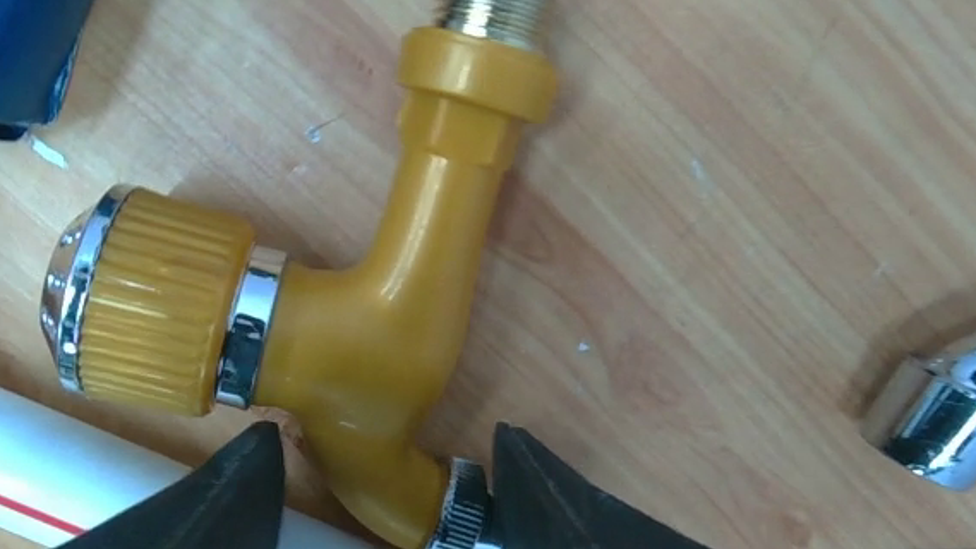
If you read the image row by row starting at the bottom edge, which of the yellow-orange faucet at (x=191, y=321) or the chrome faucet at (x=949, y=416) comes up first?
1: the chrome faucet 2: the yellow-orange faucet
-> 1
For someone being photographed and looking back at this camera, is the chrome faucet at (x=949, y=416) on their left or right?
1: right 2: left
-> 2
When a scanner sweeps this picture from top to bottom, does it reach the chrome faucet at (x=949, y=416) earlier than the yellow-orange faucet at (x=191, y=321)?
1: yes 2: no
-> 2
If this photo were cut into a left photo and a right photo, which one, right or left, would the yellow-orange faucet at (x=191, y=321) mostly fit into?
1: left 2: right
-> 1
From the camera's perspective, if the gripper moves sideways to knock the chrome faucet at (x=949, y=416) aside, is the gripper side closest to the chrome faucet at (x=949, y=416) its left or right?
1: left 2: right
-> 2
